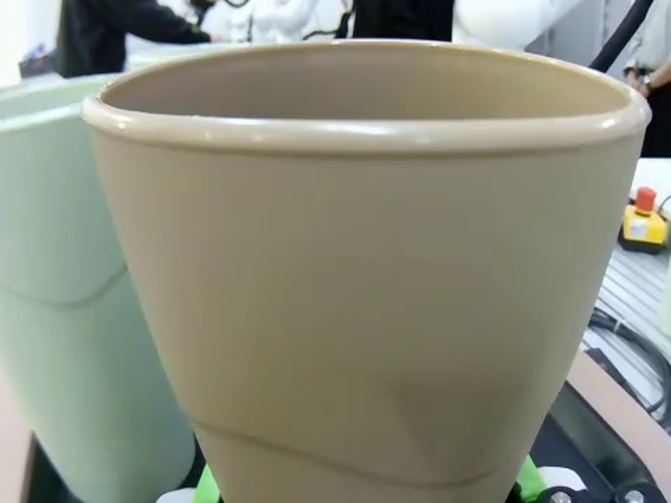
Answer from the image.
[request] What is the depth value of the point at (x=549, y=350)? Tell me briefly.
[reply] About 6.5 centimeters from the camera.
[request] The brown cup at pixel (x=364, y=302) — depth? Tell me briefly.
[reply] Its depth is about 5.3 centimeters.
